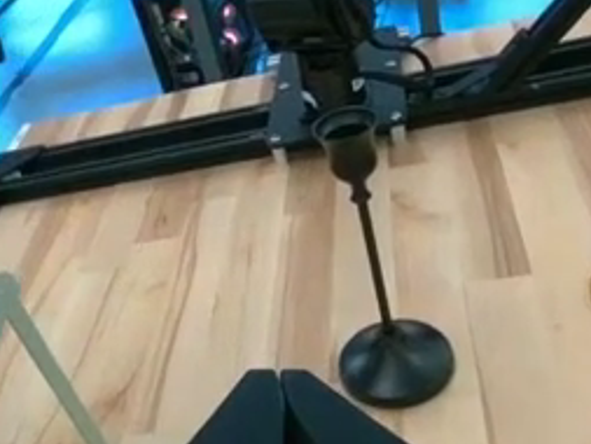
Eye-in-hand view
For this image, is the point at (421,85) less than 10 inches away from the camera?
No.

Compute the depth of the point at (136,424) in camera coordinates.
Approx. 19.1 inches.

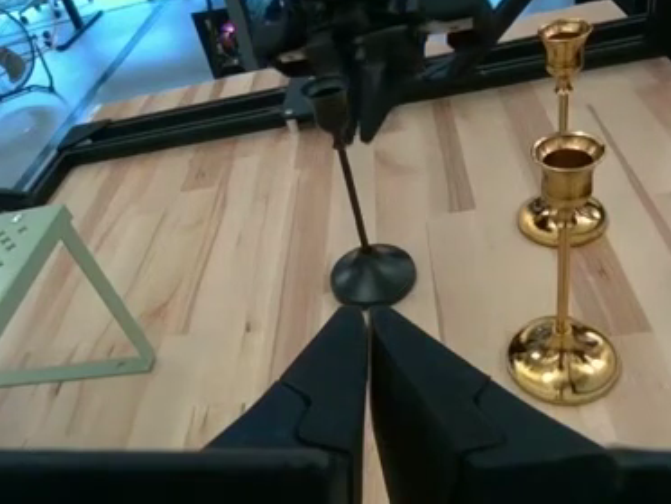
For this image, is the point at (592,324) less than 36 inches away from the camera?
Yes.

Compute the depth of the point at (619,374) in camera coordinates.
Approx. 14.6 inches.

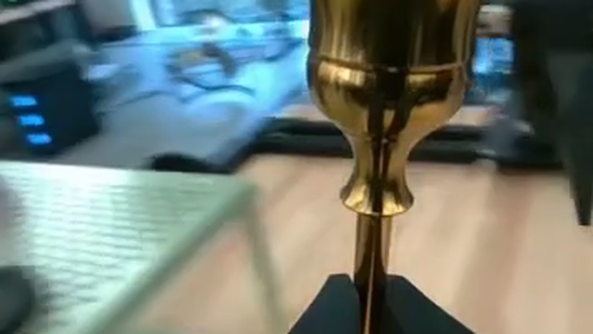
For this image, is the point at (14,247) less than 9 inches away from the camera?
No.

Compute the depth of the point at (65,44) in camera coordinates.
Approx. 179.2 inches.

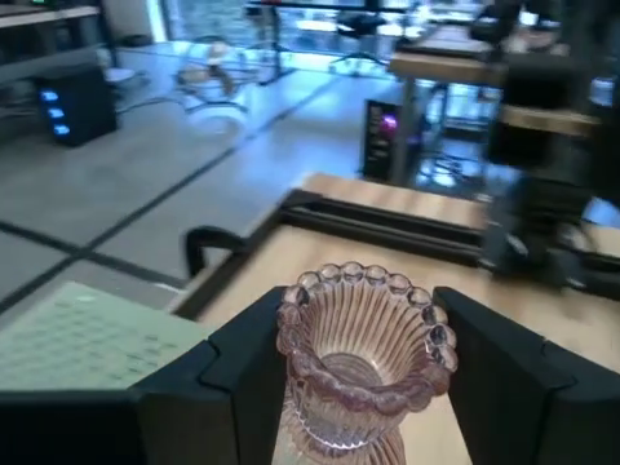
For this image, is the point at (7,151) less than 69 inches away from the camera?
No.

Compute the depth of the point at (189,66) in camera coordinates.
Approx. 170.1 inches.

